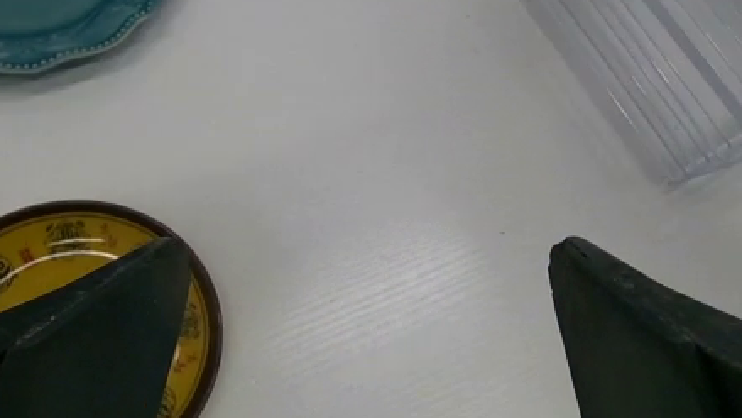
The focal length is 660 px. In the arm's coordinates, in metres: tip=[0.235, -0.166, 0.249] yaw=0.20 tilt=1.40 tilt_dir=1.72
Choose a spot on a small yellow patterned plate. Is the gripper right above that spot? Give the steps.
Small yellow patterned plate: at (19, 275)
Going straight down, the gripper lands at: (260, 411)
Error right in the picture ≈ -0.130 m
Error up in the picture ≈ 0.059 m
Picture right, in the arm's axes = (cos(yaw), sin(yaw)) = (cos(0.20), sin(0.20)) = (0.980, 0.199)
Picture up, in the arm's axes = (-sin(yaw), cos(yaw)) = (-0.199, 0.980)
Move = error right · picture right + error up · picture up = -0.130 · (0.980, 0.199) + 0.059 · (-0.199, 0.980) = (-0.139, 0.032) m
Target = tip + move = (0.235, -0.166) + (-0.139, 0.032) = (0.096, -0.134) m
Length of the move = √((-0.139)² + 0.032²) = 0.143 m
Lined up (within 0.02 m)? 0.143 ≥ 0.02, so no
